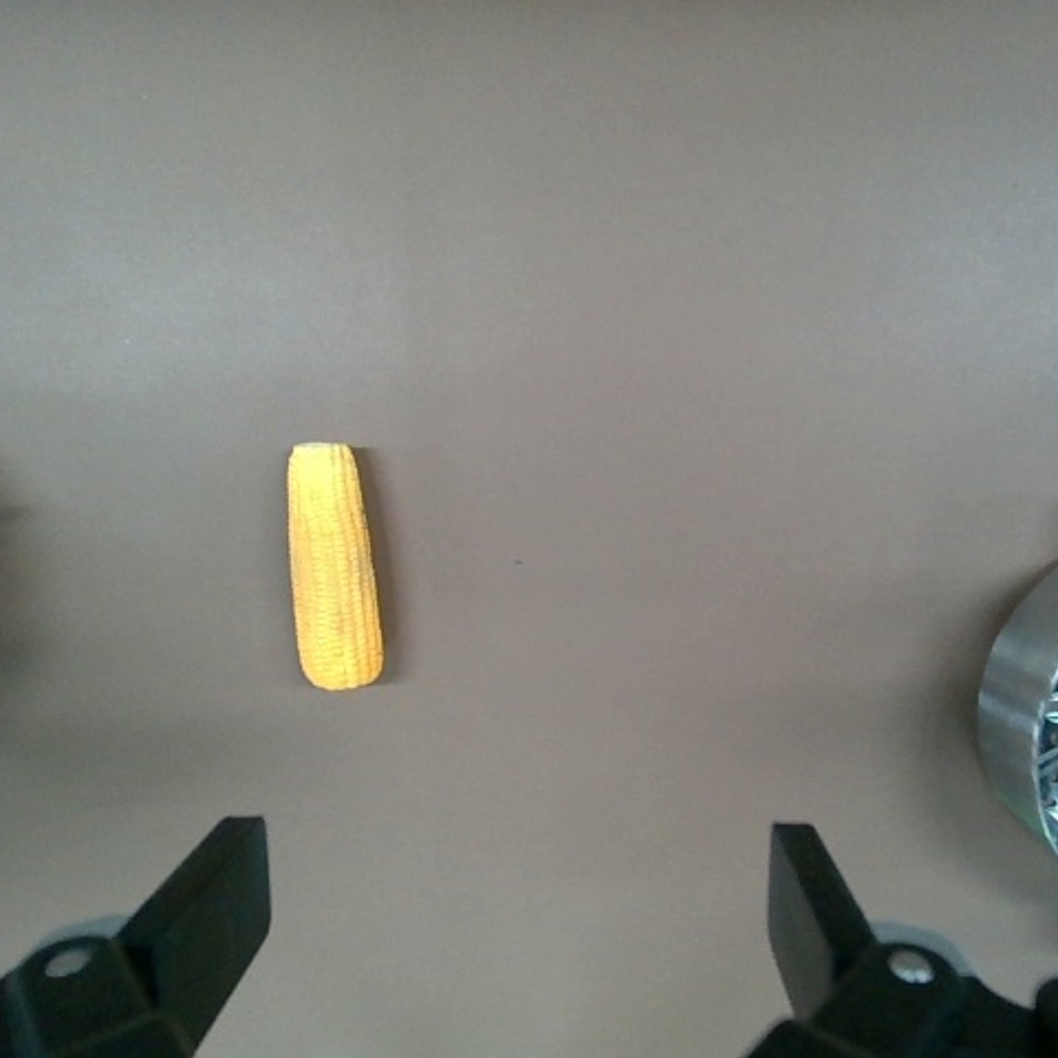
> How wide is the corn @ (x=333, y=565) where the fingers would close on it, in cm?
5.0 centimetres.
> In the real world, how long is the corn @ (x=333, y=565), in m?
0.152 metres.
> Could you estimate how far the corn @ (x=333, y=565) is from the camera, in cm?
51.5 centimetres.
